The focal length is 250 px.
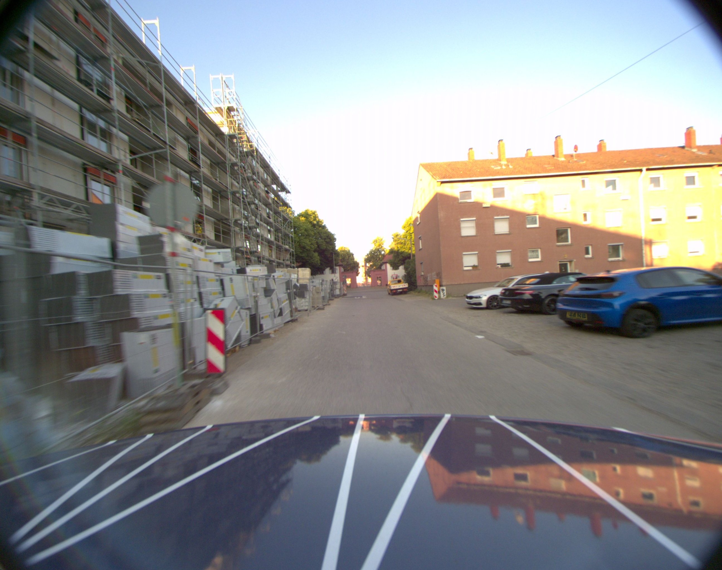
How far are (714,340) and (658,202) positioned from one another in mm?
23957

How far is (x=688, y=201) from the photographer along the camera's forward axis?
2056cm

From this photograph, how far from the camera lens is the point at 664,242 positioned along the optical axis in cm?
2065

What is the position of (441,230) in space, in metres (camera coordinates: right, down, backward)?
(6.42, -4.65, -20.47)

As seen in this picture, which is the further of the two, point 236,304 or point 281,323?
point 281,323

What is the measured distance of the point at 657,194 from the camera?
20525 mm

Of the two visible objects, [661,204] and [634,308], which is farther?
[661,204]

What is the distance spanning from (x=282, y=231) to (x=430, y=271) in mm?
18485

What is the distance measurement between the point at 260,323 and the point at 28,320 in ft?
15.4

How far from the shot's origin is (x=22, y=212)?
7338 millimetres

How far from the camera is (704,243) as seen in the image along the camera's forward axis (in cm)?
2057

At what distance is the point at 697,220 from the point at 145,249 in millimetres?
35645

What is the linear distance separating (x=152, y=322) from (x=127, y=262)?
76.5 inches

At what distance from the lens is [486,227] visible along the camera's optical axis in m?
20.6

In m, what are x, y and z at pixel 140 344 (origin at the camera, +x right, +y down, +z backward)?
(-3.26, 0.83, -3.73)

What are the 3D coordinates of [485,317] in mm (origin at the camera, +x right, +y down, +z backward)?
(5008, 1210, -10291)

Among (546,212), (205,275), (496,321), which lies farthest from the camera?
(546,212)

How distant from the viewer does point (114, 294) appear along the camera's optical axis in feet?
13.3

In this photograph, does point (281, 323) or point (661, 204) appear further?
point (661, 204)

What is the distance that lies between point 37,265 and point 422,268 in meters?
26.2

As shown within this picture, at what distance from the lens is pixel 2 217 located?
24.0ft

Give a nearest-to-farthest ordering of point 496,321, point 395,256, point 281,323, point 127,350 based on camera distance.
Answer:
point 127,350, point 496,321, point 281,323, point 395,256

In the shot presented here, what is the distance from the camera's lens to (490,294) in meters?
11.6
